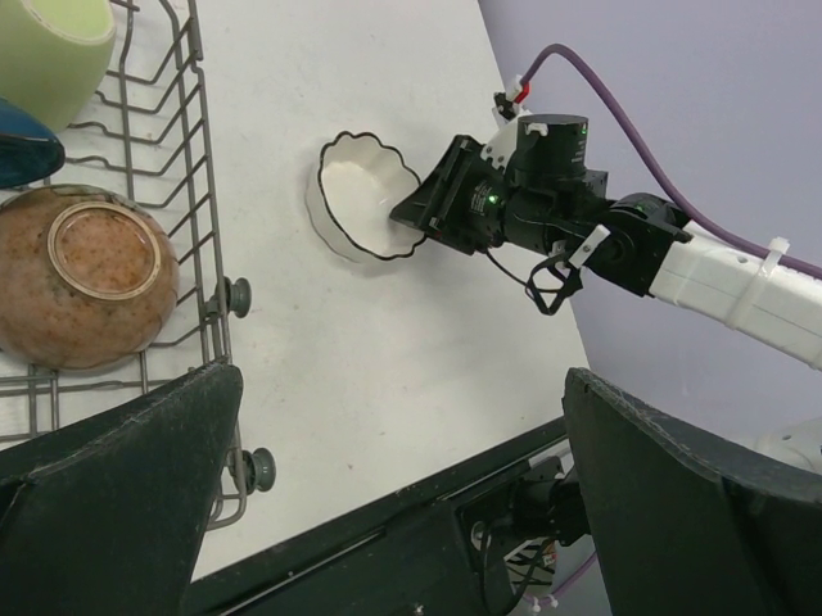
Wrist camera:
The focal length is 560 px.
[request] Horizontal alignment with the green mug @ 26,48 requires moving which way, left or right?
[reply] left
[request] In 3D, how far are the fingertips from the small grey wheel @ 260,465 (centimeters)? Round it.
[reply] The small grey wheel @ 260,465 is 25 centimeters away.
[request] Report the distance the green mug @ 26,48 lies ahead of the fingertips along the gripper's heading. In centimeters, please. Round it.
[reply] 25 centimeters more.
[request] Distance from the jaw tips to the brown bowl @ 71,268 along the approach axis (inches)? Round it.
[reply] The brown bowl @ 71,268: 6 inches.
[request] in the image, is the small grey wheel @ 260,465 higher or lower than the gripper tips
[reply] In the image, the small grey wheel @ 260,465 appears lower than the gripper tips.
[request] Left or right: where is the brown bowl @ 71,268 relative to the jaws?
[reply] The answer is left.
